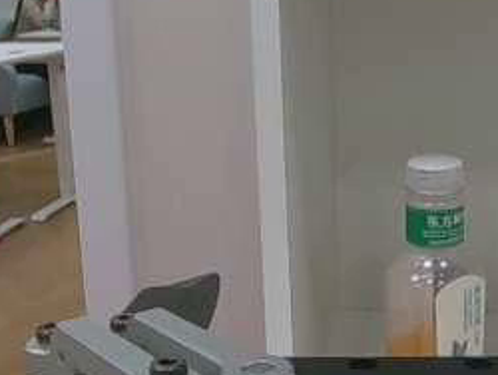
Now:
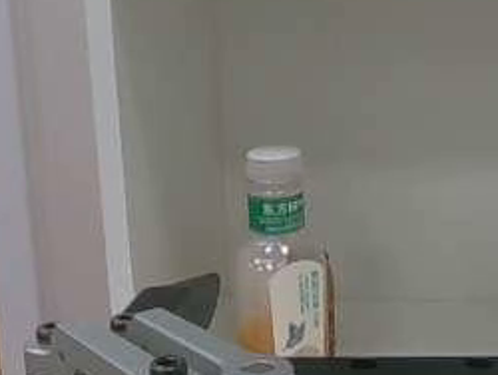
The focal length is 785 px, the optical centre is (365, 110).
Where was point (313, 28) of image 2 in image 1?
[433, 32]
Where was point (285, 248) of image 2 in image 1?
[445, 262]
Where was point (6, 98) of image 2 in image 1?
[107, 104]
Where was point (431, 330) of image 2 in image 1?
out of view
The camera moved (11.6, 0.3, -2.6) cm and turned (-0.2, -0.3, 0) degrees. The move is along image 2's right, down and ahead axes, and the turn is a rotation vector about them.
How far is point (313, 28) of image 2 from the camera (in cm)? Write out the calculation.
Match in image 1: (433, 32)
Lens distortion: small
Without the rotation = (433, 32) rotated by (0.2, 0.3, 0) degrees = (437, 29)
Parallax in x = 437 - 313 = 124 px
Pixels from centre = 437 - 365 = 72 px
Depth = (focal length · move right - pixels from centre · move ahead) / parallax = (785 · 11.6 - 72 · (-2.6)) / 124 = (9106 - (-187.2)) / 124 = 9293.2 / 124 = 74.9 cm
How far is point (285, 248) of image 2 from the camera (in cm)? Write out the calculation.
Match in image 1: (445, 262)
Lens distortion: small
Without the rotation = (445, 262) rotated by (0.2, 0.3, 0) degrees = (449, 259)
Parallax in x = 449 - 285 = 164 px
Pixels from centre = 449 - 365 = 84 px
Depth = (focal length · move right - pixels from centre · move ahead) / parallax = (785 · 11.6 - 84 · (-2.6)) / 164 = (9106 - (-218.4)) / 164 = 9324.4 / 164 = 56.9 cm
